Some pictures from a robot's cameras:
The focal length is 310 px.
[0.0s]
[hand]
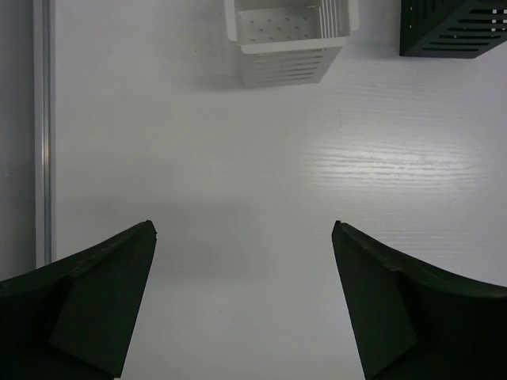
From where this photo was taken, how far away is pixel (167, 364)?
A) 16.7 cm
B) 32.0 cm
B

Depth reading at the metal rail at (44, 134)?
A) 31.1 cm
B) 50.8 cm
A

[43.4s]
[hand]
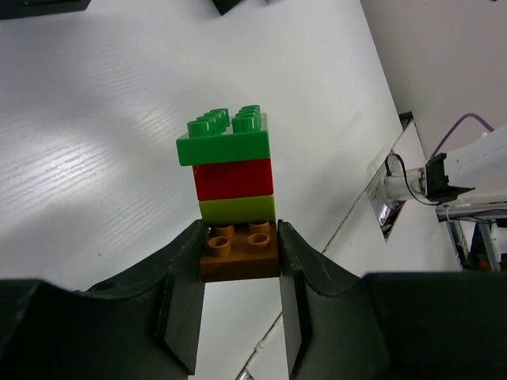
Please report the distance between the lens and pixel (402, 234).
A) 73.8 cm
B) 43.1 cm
A

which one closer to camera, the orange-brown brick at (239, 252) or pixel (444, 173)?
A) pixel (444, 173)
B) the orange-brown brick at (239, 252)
B

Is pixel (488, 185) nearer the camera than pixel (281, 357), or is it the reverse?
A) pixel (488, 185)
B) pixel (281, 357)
B

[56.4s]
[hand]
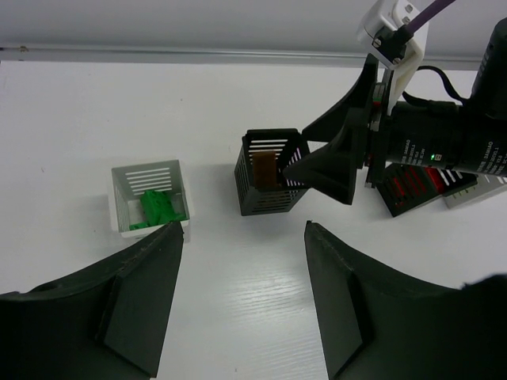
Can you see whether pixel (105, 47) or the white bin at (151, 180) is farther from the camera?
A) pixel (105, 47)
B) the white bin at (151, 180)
A

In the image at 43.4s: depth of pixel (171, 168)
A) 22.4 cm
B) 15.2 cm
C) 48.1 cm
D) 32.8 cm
D

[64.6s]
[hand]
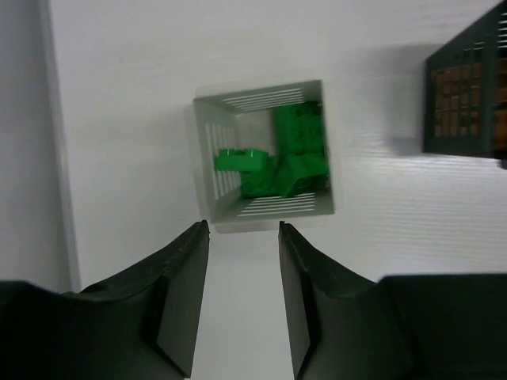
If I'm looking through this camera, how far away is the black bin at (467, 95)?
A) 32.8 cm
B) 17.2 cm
B

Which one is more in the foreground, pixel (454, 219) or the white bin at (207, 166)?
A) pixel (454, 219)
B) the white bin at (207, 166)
B

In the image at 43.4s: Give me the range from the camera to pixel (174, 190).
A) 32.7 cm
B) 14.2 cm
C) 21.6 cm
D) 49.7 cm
A

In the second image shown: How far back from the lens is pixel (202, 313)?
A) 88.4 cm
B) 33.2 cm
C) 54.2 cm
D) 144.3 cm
B

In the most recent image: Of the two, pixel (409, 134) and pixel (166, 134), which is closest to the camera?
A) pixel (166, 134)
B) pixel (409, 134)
B

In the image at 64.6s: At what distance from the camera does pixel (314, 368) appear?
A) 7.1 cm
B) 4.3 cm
A

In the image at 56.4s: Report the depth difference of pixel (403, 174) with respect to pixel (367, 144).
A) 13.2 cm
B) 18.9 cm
B

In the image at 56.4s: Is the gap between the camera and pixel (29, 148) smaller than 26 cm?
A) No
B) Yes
A

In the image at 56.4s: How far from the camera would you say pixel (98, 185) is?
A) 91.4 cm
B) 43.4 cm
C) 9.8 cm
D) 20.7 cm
B

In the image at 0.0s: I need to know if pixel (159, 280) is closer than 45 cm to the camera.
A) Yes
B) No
A

